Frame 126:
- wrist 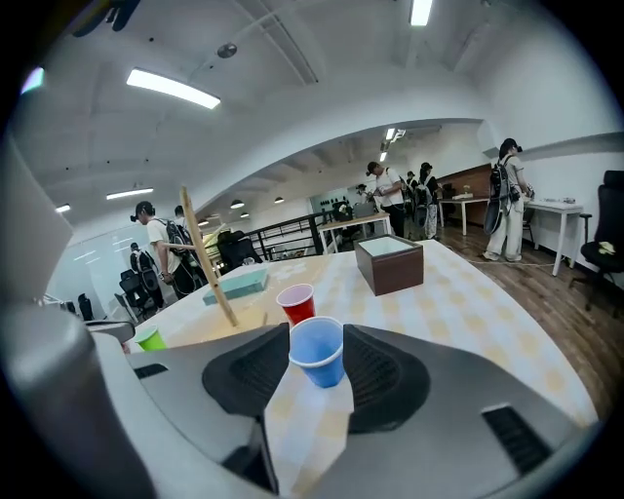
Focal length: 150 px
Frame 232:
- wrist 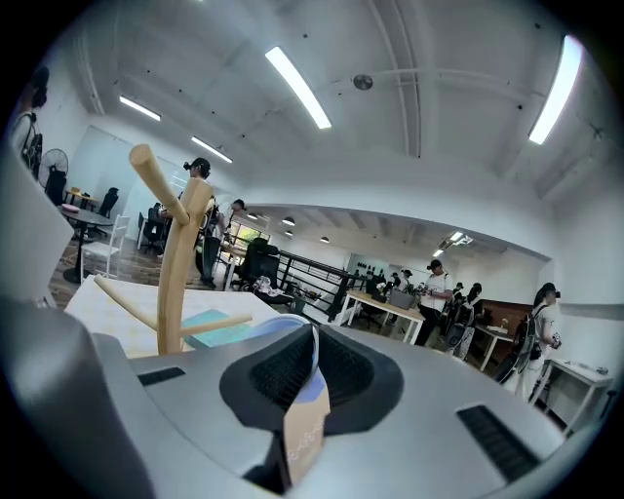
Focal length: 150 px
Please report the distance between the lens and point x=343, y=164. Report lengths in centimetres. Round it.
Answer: 309 centimeters.
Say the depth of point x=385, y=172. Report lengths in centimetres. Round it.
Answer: 258 centimeters.
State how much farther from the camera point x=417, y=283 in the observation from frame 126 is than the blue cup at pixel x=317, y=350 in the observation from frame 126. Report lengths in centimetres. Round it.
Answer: 14 centimeters.
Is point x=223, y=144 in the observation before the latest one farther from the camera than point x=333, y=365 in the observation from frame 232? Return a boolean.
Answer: True
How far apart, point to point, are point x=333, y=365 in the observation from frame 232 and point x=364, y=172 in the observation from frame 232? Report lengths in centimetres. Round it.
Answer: 342 centimeters.
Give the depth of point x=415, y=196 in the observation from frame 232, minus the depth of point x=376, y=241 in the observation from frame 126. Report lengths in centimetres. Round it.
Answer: 179 centimeters.
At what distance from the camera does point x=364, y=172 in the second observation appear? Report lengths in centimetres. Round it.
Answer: 282 centimeters.
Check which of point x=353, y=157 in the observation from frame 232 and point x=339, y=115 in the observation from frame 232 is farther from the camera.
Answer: Point x=353, y=157 in the observation from frame 232.
